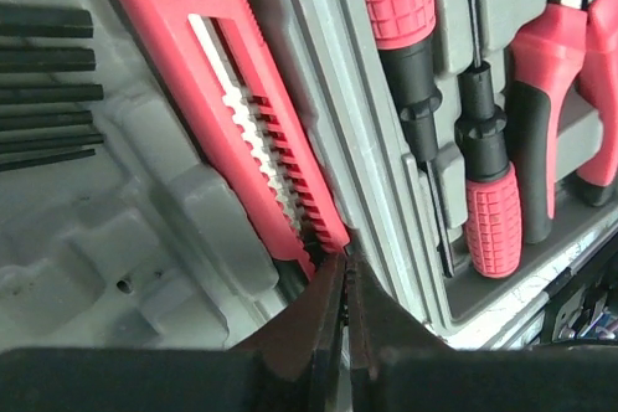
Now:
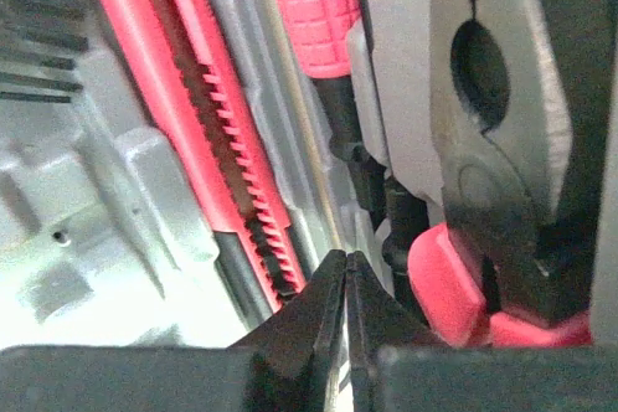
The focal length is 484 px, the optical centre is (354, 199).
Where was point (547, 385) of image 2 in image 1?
on the gripper
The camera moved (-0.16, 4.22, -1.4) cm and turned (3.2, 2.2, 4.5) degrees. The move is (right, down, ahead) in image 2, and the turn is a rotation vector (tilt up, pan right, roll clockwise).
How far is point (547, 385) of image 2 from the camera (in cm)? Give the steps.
Same point in image 1: it moves with the camera, so can't triangulate
Depth ≈ 3.2 cm
